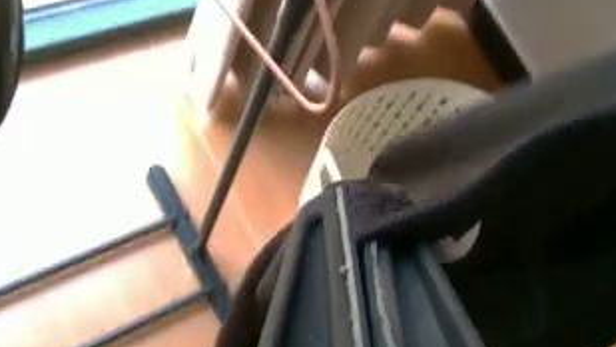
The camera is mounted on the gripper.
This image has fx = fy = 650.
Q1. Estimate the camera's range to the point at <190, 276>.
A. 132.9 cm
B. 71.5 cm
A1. A. 132.9 cm

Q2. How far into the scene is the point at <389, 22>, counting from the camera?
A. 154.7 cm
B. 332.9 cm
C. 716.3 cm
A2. A. 154.7 cm

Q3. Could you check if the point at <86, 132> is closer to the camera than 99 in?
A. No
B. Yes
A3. B. Yes

